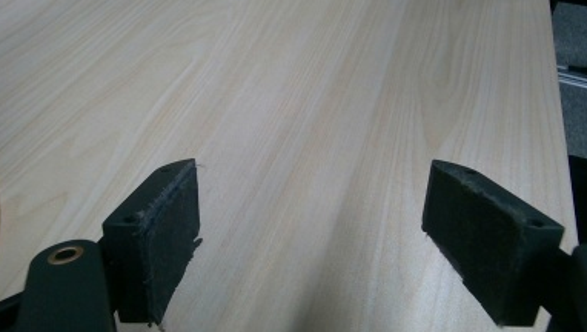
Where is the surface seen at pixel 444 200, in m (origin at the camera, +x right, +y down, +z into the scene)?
(0.041, 0.009, 0.092)

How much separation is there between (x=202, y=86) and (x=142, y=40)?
0.068 metres

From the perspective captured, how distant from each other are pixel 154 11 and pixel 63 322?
25.7cm

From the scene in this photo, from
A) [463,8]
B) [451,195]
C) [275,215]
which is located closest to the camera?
[451,195]

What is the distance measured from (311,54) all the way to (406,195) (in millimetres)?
116

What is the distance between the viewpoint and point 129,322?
72 millimetres

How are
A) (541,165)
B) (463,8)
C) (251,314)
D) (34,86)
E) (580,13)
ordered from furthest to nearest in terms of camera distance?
(580,13)
(463,8)
(34,86)
(541,165)
(251,314)

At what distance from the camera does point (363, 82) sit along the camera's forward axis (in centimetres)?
21.2

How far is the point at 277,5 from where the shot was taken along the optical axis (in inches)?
10.15

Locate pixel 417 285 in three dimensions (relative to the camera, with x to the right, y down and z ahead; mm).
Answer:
(52, 51, 144)

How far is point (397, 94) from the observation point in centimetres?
20.7

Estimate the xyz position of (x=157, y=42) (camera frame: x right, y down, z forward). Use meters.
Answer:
(-0.096, -0.087, 0.230)

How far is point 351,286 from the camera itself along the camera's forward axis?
143 mm

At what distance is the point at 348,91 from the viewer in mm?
207

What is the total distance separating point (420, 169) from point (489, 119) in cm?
6.1

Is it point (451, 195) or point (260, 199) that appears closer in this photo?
point (451, 195)

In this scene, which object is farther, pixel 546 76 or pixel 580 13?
pixel 580 13

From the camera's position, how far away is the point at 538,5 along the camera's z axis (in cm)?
26.7

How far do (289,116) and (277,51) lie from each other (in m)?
0.060

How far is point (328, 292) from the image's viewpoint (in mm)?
141

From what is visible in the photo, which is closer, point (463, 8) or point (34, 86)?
point (34, 86)

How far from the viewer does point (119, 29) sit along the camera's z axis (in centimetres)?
23.7

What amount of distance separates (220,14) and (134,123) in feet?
0.378
